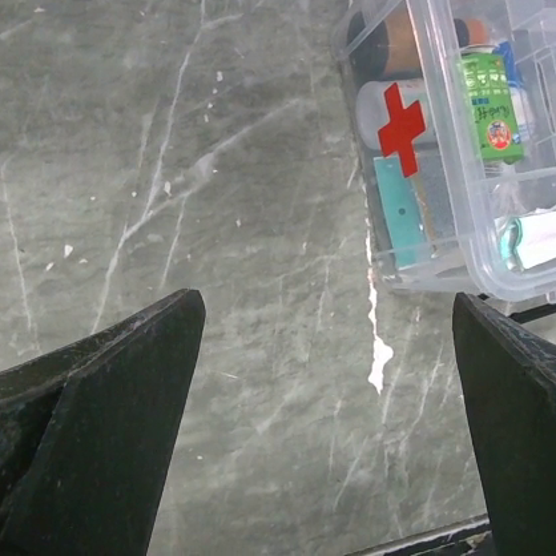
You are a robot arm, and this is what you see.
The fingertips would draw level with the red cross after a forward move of 17.4 centimeters.
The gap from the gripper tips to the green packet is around 17.1 centimeters.
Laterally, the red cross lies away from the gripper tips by 3.2 centimeters right.
